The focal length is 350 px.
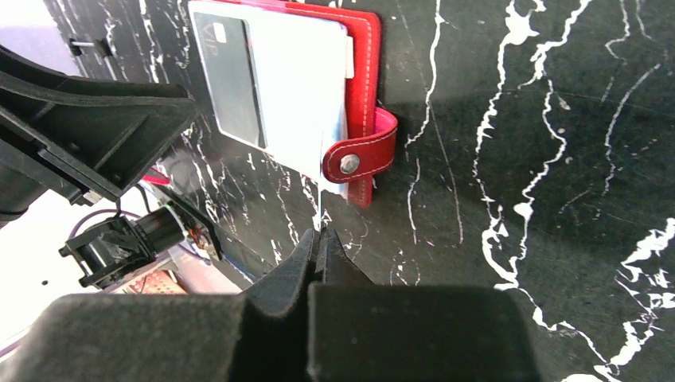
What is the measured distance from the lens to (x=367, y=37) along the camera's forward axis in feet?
0.49

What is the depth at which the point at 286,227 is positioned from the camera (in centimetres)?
30.1

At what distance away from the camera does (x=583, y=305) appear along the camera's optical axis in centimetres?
14.2

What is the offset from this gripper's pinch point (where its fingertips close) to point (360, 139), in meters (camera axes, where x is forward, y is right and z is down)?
(0.004, 0.018, -0.042)

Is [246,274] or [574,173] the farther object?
[246,274]

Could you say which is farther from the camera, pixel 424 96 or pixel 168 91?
pixel 168 91

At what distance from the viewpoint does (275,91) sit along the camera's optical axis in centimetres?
20.5

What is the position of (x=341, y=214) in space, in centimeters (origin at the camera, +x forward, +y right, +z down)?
(23.5, 0.2, 1.3)

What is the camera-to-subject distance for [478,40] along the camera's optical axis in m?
0.12

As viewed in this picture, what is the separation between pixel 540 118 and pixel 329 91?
0.312 ft

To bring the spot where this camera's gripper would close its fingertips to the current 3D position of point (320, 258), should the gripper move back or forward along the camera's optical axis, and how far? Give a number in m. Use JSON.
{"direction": "back", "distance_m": 0.043}

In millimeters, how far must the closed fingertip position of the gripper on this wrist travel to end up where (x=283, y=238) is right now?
175

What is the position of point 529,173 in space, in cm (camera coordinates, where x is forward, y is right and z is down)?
(13.2, 7.4, -0.8)

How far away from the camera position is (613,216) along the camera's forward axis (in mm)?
119

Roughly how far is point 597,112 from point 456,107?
0.05m

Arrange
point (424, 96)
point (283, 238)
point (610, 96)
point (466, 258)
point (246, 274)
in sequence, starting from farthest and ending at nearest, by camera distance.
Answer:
1. point (246, 274)
2. point (283, 238)
3. point (466, 258)
4. point (424, 96)
5. point (610, 96)

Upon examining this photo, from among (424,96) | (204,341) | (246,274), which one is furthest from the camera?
(246,274)

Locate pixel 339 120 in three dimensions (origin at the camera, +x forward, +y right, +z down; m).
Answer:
(0.177, 0.001, -0.038)

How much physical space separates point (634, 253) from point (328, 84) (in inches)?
5.58

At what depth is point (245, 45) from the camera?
8.04 inches

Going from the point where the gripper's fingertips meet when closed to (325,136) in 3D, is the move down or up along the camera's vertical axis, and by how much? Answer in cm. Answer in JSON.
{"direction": "up", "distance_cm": 5.0}

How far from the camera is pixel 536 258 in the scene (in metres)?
0.15

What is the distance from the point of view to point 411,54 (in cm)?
14.3

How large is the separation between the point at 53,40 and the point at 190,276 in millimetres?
500

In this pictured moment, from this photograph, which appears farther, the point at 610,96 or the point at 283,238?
the point at 283,238

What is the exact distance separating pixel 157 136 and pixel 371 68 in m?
0.16
